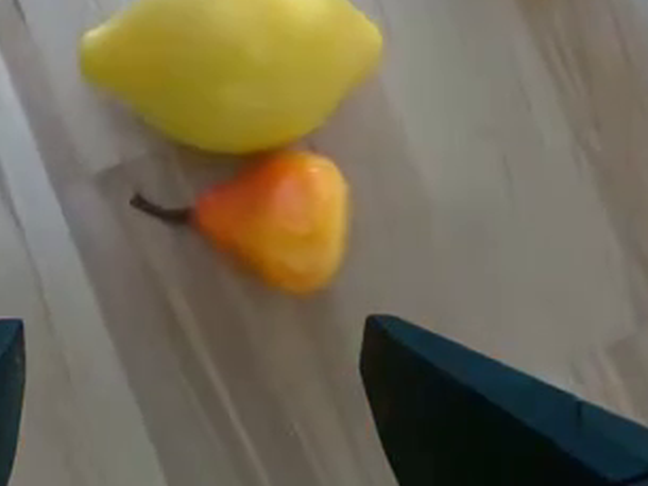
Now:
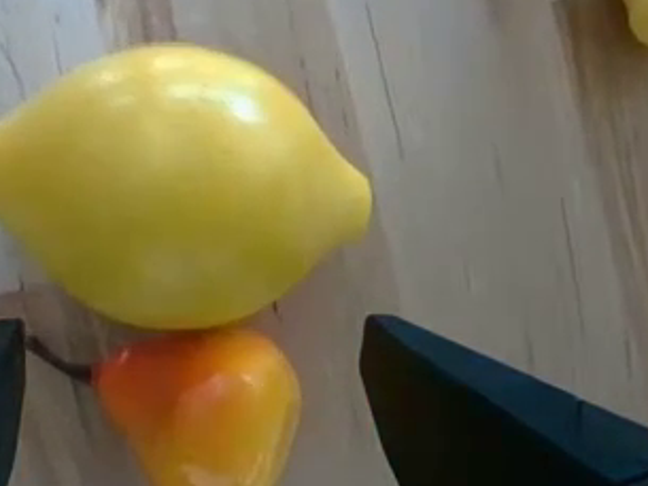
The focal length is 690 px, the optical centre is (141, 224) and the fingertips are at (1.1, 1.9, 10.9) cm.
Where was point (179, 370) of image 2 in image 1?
[260, 181]
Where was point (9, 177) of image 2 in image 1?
[118, 59]
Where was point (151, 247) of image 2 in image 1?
[231, 94]
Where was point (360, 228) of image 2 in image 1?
[377, 60]
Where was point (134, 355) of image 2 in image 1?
[218, 191]
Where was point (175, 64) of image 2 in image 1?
out of view
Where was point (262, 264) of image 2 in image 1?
[314, 92]
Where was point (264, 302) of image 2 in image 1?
[318, 117]
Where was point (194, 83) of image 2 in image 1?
out of view
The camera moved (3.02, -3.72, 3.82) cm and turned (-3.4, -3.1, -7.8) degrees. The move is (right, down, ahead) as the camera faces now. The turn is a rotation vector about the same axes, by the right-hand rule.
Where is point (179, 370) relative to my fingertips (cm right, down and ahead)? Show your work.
In image 1: (260, 181)
Lens distortion: small
Without the rotation = (260, 181) rotated by (3.4, 3.1, 7.8) degrees = (307, 159)
Shift in y = 159 - 370 = -211 px
Pixels from centre = 159 - 224 = -65 px
Depth = (focal length * move down - pixels from centre * move ahead) / shift = (690 * (-3.72) - (-65) * 3.82) / (-211) = (-2566.8 - (-248.3)) / (-211) = -2318.5 / (-211) = 11.0 cm
Right of the camera = (x - centre x) * depth / focal length = (179 - 141) * 11.0 / 690 = 0.6 cm
Down from the camera = (y - centre y) * depth / focal length = (370 - 224) * 11.0 / 690 = 2.3 cm
Offset = (right, down, depth) - fingertips = (0.6, 2.3, 11.0) - (1.1, 1.9, 10.9) = (-0.5, 0.4, 0.1) cm
If I closed now, would that point be between the fingertips? yes
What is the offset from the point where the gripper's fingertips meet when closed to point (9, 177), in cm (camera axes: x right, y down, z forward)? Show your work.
In image 1: (118, 59)
Lens distortion: small
Without the rotation = (118, 59) rotated by (3.4, 3.1, 7.8) degrees = (181, 16)
Shift in x = 181 - 9 = 172 px
Pixels from centre = 181 - 141 = 40 px
Depth = (focal length * move right - pixels from centre * move ahead) / shift = (690 * 3.02 - 40 * 3.82) / 172 = (2083.8 - 152.8) / 172 = 1931 / 172 = 11.2 cm
Right of the camera = (x - centre x) * depth / focal length = (9 - 141) * 11.2 / 690 = -2.1 cm
Down from the camera = (y - centre y) * depth / focal length = (177 - 224) * 11.2 / 690 = -0.8 cm
Offset = (right, down, depth) - fingertips = (-2.1, -0.8, 11.2) - (1.1, 1.9, 10.9) = (-3.2, -2.7, 0.3) cm
If I closed now, would that point be between the fingertips? no
